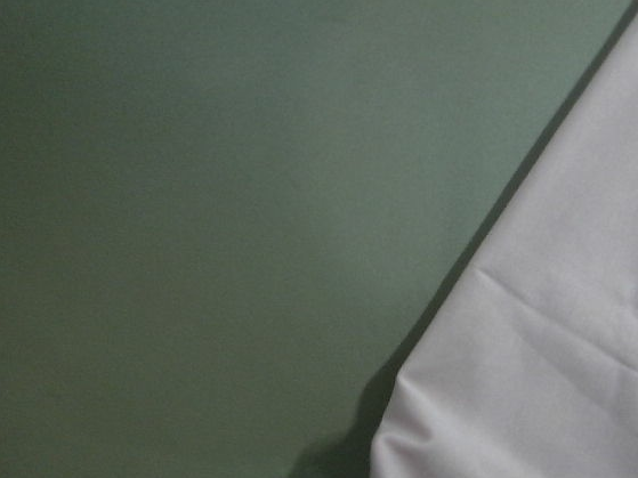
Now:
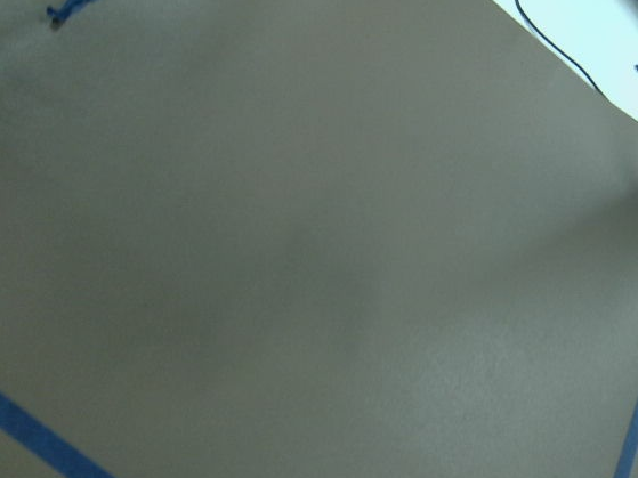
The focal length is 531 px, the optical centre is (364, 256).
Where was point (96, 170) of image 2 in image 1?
out of view
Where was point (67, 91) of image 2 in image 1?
out of view
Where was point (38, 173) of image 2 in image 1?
out of view
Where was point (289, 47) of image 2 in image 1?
out of view
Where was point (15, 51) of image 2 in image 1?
out of view
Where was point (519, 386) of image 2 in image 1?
out of view
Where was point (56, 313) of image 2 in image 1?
out of view
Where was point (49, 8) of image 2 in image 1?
out of view
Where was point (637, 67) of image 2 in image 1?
out of view
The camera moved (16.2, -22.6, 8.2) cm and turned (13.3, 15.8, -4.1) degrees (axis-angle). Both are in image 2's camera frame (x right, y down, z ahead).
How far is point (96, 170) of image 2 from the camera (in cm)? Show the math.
In image 1: out of view, so can't triangulate
Estimated depth ≈ 25.6 cm
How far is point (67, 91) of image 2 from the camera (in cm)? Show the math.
In image 1: out of view, so can't triangulate
Estimated depth ≈ 26.4 cm
